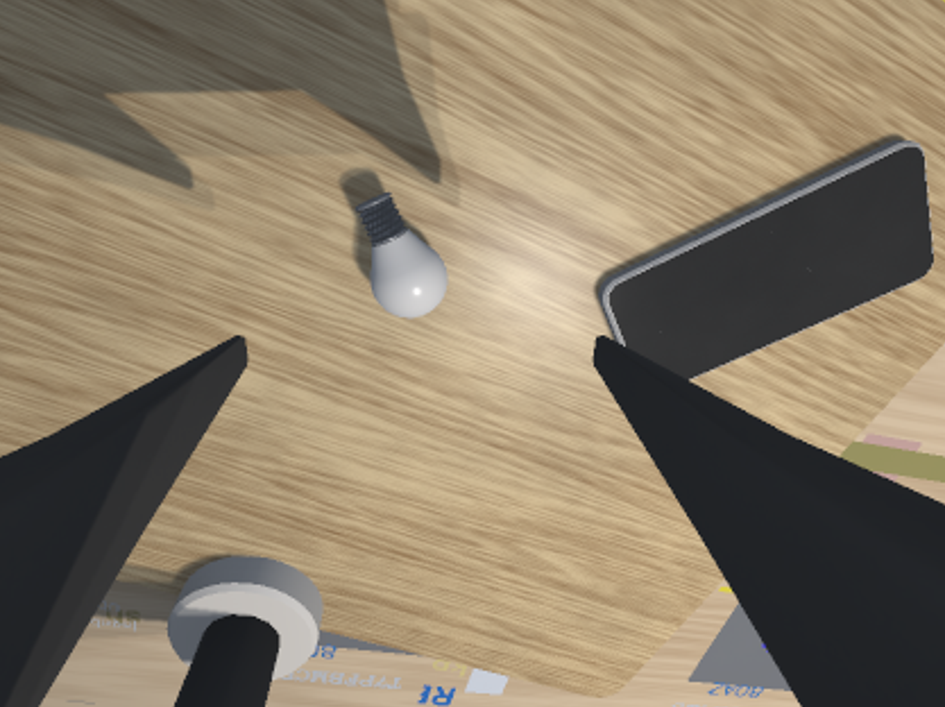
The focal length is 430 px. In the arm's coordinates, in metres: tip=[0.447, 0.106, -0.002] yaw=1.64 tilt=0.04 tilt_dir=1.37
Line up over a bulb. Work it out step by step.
Bulb: pixel (402, 261)
Spot straight below the gripper: (415, 282)
Offset right in the picture ≈ -0.005 m
Offset up in the picture ≈ 0.007 m
Picture right, in the arm's axes = (cos(yaw), sin(yaw)) = (cos(1.64), sin(1.64)) = (-0.069, 0.998)
Picture up, in the arm's axes = (-sin(yaw), cos(yaw)) = (-0.998, -0.069)
Move = offset right × picture right + offset up × picture up = -0.005 × (-0.069, 0.998) + 0.007 × (-0.998, -0.069) = (-0.007, -0.005) m
Goal = tip + move = (0.447, 0.106) + (-0.007, -0.005) = (0.440, 0.101) m
Distance to move = √((-0.007)² + (-0.005)²) = 0.009 m
Lined up before the move (within 0.02 m)? 0.009 < 0.02, so yes
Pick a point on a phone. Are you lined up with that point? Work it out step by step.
Phone: pixel (778, 266)
Spot straight below the gripper: (415, 282)
Offset right in the picture ≈ 0.171 m
Offset up in the picture ≈ -0.003 m
Picture right, in the arm's axes = (cos(yaw), sin(yaw)) = (cos(1.64), sin(1.64)) = (-0.069, 0.998)
Picture up, in the arm's axes = (-sin(yaw), cos(yaw)) = (-0.998, -0.069)
Move = offset right × picture right + offset up × picture up = 0.171 × (-0.069, 0.998) + (-0.003) × (-0.998, -0.069) = (-0.009, 0.171) m
Goal = tip + move = (0.447, 0.106) + (-0.009, 0.171) = (0.438, 0.277) m
Distance to move = √((-0.009)² + 0.171²) = 0.171 m
Lined up (within 0.02 m)? 0.171 ≥ 0.02, so no
